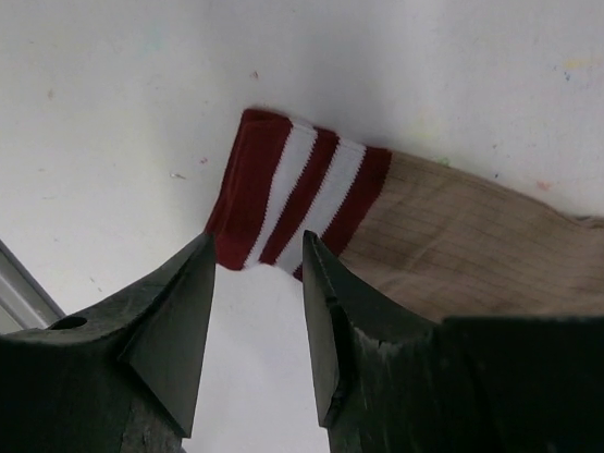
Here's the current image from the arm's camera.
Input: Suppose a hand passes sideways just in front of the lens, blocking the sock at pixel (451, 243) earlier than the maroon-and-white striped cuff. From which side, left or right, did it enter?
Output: Right.
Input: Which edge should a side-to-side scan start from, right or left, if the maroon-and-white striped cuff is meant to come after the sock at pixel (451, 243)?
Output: Right.
